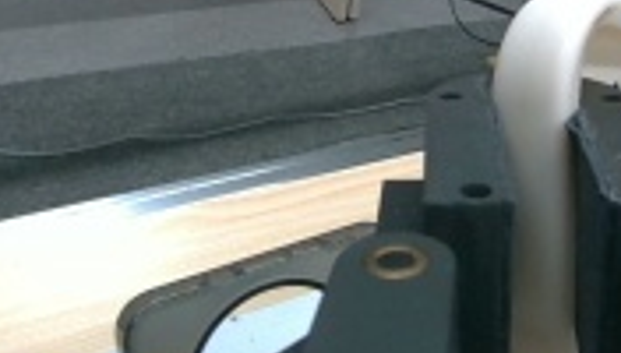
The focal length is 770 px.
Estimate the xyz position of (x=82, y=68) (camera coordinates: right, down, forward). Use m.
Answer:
(-0.450, -0.223, 1.652)

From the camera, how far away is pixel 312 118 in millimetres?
1577

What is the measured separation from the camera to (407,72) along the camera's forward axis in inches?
67.52

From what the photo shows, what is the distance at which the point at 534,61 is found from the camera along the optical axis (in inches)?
3.97

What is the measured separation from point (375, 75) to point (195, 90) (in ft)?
1.250

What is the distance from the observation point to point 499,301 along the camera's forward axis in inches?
3.14

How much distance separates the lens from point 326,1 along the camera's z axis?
1.894 metres

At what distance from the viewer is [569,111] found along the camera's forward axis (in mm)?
96

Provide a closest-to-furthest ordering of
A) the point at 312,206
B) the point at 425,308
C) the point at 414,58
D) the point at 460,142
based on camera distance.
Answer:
1. the point at 425,308
2. the point at 460,142
3. the point at 312,206
4. the point at 414,58

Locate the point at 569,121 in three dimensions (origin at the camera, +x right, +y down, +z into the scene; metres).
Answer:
(0.033, -0.007, 0.092)

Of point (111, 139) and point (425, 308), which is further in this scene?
point (111, 139)

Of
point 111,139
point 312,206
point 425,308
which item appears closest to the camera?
point 425,308

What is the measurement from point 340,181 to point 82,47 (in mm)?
1347

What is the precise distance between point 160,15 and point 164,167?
0.514 m

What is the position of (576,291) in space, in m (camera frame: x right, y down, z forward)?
(0.032, 0.014, 0.090)

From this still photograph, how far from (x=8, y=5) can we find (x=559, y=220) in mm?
1891

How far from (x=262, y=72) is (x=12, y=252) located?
128.0cm

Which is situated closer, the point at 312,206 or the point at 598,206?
the point at 598,206

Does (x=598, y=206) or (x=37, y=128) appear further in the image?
(x=37, y=128)

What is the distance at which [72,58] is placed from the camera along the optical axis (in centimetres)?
167.8

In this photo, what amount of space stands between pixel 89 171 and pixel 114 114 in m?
0.152

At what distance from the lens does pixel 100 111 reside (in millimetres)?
1556

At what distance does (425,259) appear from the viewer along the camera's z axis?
7.2 cm
